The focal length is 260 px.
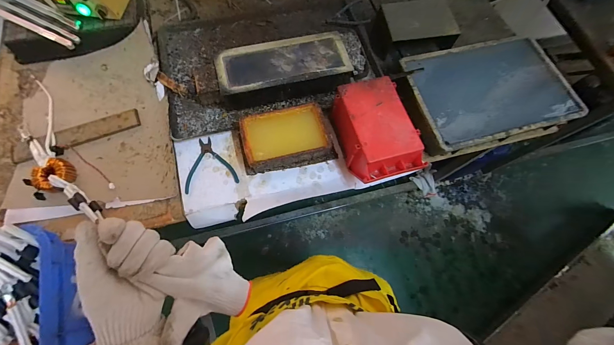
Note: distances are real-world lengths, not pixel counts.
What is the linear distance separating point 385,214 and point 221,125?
1.150 meters

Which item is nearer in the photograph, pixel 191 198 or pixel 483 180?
pixel 191 198

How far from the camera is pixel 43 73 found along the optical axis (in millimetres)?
758

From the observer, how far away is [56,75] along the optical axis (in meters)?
0.752

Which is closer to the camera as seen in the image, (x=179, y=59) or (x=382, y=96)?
(x=382, y=96)

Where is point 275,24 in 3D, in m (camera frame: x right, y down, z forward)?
(-0.099, -0.471, 0.818)

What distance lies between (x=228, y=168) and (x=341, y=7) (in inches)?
26.30

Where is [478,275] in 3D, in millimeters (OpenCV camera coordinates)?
(1007, 607, 1516)

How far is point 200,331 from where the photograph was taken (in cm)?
30.0

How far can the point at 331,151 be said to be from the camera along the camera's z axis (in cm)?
67.2

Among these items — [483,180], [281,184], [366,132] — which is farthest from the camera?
[483,180]

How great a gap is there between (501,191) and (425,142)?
4.703 ft

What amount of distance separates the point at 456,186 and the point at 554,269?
2.077ft

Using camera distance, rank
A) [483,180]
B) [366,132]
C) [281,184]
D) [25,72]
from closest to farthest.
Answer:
[366,132], [281,184], [25,72], [483,180]

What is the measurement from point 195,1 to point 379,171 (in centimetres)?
83.2

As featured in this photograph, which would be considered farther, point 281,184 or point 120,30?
point 120,30

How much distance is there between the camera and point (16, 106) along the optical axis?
0.713 meters

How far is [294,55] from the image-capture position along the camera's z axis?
67.7 cm

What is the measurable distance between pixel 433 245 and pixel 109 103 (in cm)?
162.6

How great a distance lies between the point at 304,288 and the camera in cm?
45.6

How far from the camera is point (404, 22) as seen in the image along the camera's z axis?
2.488 ft

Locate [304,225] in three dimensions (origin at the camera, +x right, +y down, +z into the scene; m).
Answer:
(-0.014, 0.297, 1.445)

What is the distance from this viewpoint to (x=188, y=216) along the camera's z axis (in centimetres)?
60.9
